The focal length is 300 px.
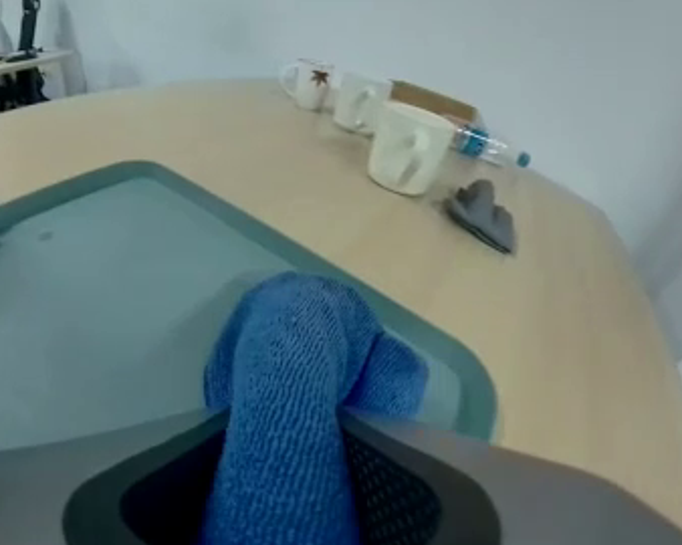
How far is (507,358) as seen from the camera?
0.655ft

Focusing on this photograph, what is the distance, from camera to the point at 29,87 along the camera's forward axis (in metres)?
1.206

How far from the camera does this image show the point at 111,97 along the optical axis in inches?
15.71

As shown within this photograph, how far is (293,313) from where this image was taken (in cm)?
11.2

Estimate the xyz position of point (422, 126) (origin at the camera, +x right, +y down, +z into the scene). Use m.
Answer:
(0.085, -0.145, 0.287)

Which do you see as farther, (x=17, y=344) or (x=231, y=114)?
(x=231, y=114)

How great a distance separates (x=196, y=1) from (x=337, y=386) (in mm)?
1534

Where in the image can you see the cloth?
(289, 358)

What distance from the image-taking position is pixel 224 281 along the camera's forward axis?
180 millimetres

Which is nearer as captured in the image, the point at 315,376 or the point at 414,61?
the point at 315,376

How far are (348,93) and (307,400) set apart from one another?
0.511 metres

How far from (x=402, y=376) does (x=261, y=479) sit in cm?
7.3

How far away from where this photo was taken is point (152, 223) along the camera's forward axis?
0.198 meters

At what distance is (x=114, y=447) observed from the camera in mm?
58

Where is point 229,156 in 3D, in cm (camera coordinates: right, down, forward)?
(-12.6, -13.4, 32.0)

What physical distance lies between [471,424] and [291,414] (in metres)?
0.111

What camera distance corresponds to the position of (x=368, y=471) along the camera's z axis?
0.080 m

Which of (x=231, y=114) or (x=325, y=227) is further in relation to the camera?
(x=231, y=114)
